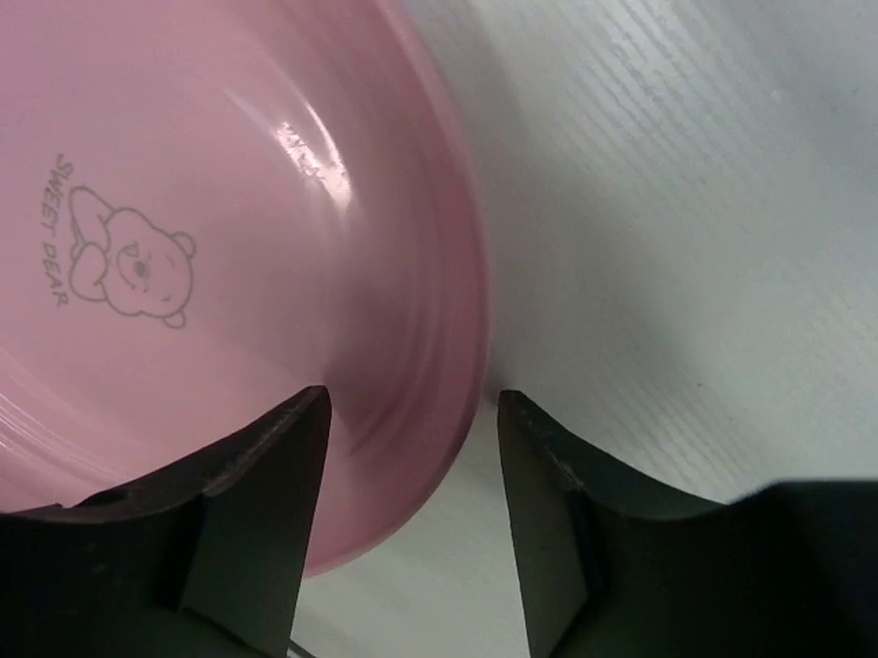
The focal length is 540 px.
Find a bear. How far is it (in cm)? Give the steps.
Location: (132, 266)
Edges: (72, 238), (192, 285)
Apparent size = sqrt((192 - 72)^2 + (285 - 238)^2) = 129 px
True size: about 3.6 cm
Distance = focal length * true size / apparent size = 540 * 3.6 / 129 = 15.1 cm
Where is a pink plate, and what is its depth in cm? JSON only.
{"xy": [242, 215], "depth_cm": 13.5}
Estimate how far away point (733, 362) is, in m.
0.133
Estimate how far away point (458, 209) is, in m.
0.125
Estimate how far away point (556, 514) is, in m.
0.083
